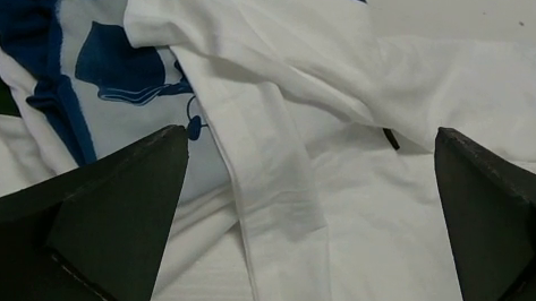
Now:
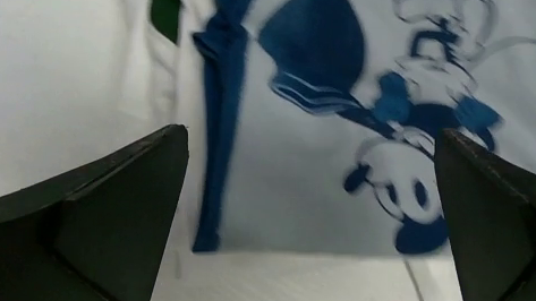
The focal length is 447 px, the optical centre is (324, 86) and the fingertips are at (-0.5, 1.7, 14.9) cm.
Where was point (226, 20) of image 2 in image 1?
[47, 80]
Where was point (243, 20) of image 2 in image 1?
[59, 72]
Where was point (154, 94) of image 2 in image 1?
[20, 160]
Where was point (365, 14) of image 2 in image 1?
[144, 33]
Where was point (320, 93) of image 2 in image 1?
[141, 93]
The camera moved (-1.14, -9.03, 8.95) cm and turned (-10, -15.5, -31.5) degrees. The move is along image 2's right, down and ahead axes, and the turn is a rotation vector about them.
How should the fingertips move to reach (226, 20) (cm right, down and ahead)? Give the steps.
In image 1: (47, 80)
Lens distortion: small
Corrected for the turn = (47, 80) rotated by (10, 15.5, 31.5) degrees = (240, -95)
Disparity in y = -95 - 20 = -115 px
Pixels from centre = -95 - 86 = -181 px
Depth = (focal length · move down - pixels from centre · move ahead) / disparity = (447 · (-9.03) - (-181) · 8.95) / (-115) = (-4036.41 - (-1619.95)) / (-115) = -2416.46 / (-115) = 21.0 cm
Right of the camera = (x - centre x) · depth / focal length = (226 - 324) · 21.0 / 447 = -4.6 cm
Down from the camera = (y - centre y) · depth / focal length = (20 - 86) · 21.0 / 447 = -3.1 cm
From the fingertips = (right, down, depth) - fingertips = (-4.6, -3.1, 21.0) - (-0.5, 1.7, 14.9) = (-4.1, -4.8, 6.1) cm
Between the fingers? no
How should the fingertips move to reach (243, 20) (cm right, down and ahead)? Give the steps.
In image 1: (59, 72)
Lens distortion: small
Corrected for the turn = (59, 72) rotated by (10, 15.5, 31.5) degrees = (252, -97)
Disparity in y = -97 - 20 = -117 px
Pixels from centre = -97 - 86 = -183 px
Depth = (focal length · move down - pixels from centre · move ahead) / disparity = (447 · (-9.03) - (-183) · 8.95) / (-117) = (-4036.41 - (-1637.85)) / (-117) = -2398.56 / (-117) = 20.5 cm
Right of the camera = (x - centre x) · depth / focal length = (243 - 324) · 20.5 / 447 = -3.7 cm
Down from the camera = (y - centre y) · depth / focal length = (20 - 86) · 20.5 / 447 = -3.0 cm
From the fingertips = (right, down, depth) - fingertips = (-3.7, -3.0, 20.5) - (-0.5, 1.7, 14.9) = (-3.2, -4.7, 5.6) cm
Between the fingers? no
